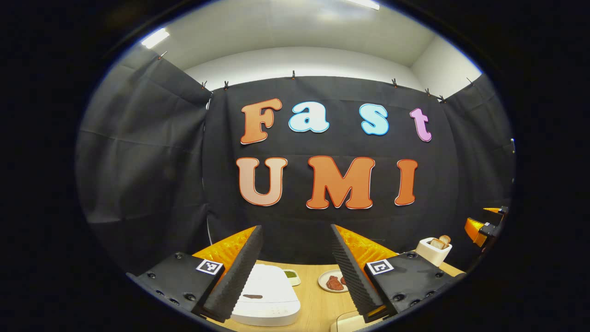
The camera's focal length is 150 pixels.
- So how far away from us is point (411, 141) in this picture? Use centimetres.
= 62.6
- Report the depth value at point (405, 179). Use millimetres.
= 615
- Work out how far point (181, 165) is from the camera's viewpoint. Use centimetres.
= 71.5
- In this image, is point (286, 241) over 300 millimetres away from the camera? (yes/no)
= Yes.
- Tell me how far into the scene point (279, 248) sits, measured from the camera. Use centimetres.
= 74.8
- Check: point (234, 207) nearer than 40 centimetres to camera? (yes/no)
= No.
